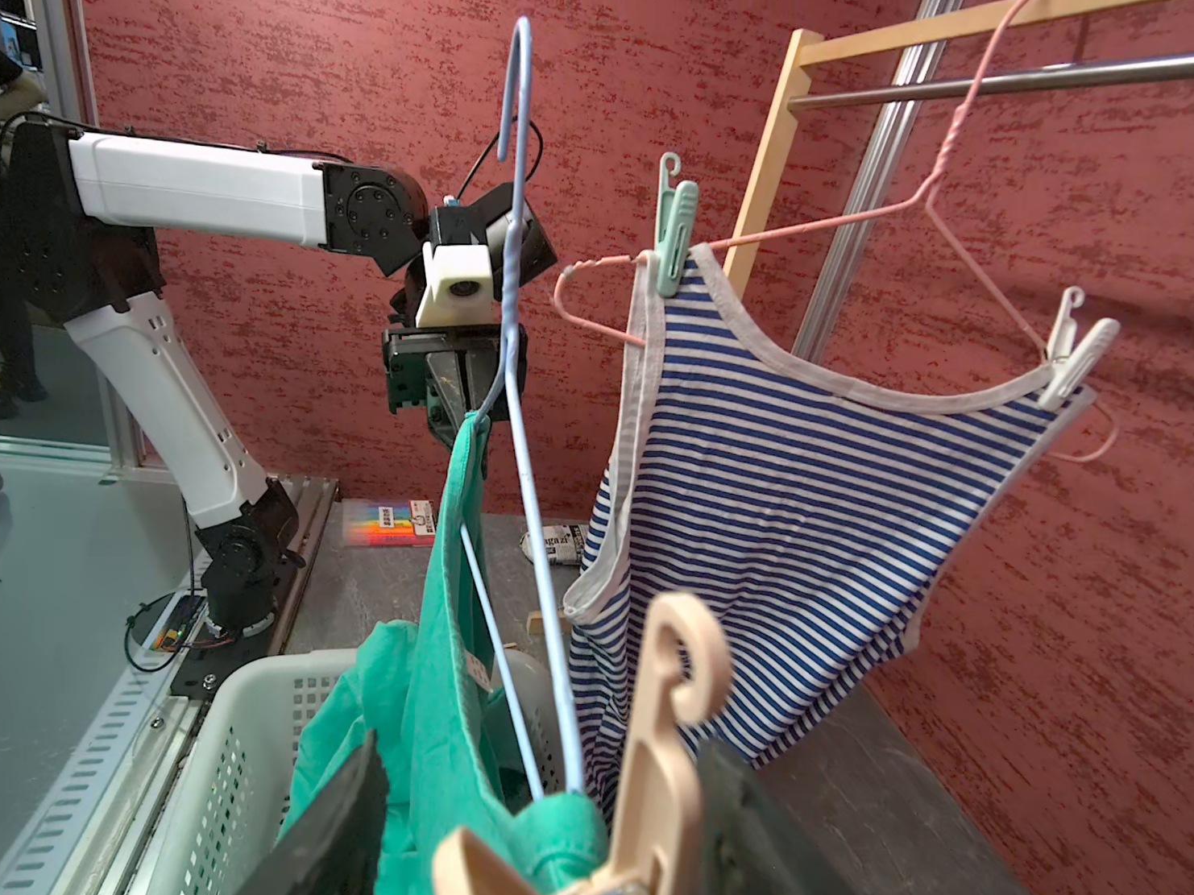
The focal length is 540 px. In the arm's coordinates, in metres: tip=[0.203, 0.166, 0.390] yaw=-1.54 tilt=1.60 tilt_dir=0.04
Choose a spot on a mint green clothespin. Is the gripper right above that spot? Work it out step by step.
Mint green clothespin: pixel (674, 241)
Spot straight below the gripper: (531, 802)
Offset right in the picture ≈ 0.060 m
Offset up in the picture ≈ 0.269 m
Picture right, in the arm's axes = (cos(yaw), sin(yaw)) = (cos(-1.54), sin(-1.54)) = (0.031, -1.000)
Picture up, in the arm's axes = (-sin(yaw), cos(yaw)) = (1.000, 0.031)
Move = offset right × picture right + offset up × picture up = 0.060 × (0.031, -1.000) + 0.269 × (1.000, 0.031) = (0.271, -0.052) m
New position = tip + move = (0.203, 0.166) + (0.271, -0.052) = (0.474, 0.114) m
Length of the move = √(0.271² + (-0.052)²) = 0.276 m
Lined up (within 0.02 m)? 0.276 ≥ 0.02, so no
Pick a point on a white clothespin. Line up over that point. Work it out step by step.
White clothespin: pixel (1077, 358)
Spot straight below the gripper: (531, 802)
Offset right in the picture ≈ 0.332 m
Offset up in the picture ≈ 0.277 m
Picture right, in the arm's axes = (cos(yaw), sin(yaw)) = (cos(-1.54), sin(-1.54)) = (0.031, -1.000)
Picture up, in the arm's axes = (-sin(yaw), cos(yaw)) = (1.000, 0.031)
Move = offset right × picture right + offset up × picture up = 0.332 × (0.031, -1.000) + 0.277 × (1.000, 0.031) = (0.287, -0.323) m
New position = tip + move = (0.203, 0.166) + (0.287, -0.323) = (0.490, -0.157) m
Length of the move = √(0.287² + (-0.323)²) = 0.432 m
Lined up before the move (within 0.02 m)? 0.432 ≥ 0.02, so no
